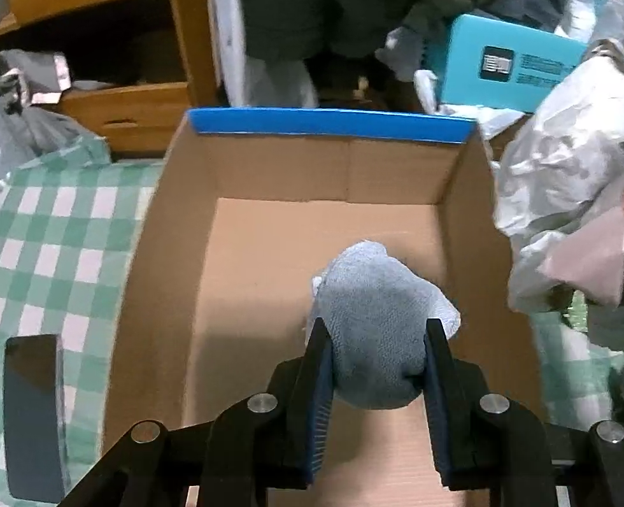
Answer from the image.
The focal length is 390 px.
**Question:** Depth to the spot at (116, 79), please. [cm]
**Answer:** 77.6cm.

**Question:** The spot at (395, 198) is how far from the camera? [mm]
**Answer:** 353mm.

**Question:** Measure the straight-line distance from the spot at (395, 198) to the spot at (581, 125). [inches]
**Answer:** 10.8in.

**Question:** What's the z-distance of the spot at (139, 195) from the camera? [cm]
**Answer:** 38.1cm.

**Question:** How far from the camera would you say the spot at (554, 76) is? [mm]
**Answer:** 464mm.

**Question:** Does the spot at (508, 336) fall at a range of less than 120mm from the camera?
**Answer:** No.

